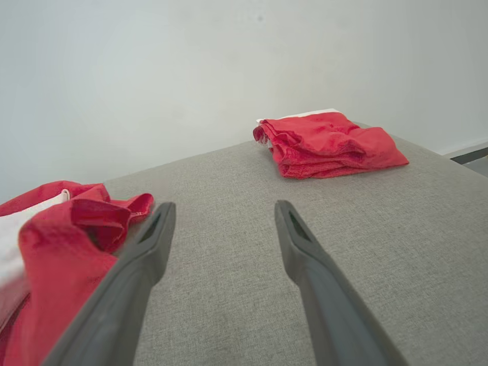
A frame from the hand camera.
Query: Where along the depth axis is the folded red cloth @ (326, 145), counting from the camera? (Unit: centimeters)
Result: 27.9 centimeters
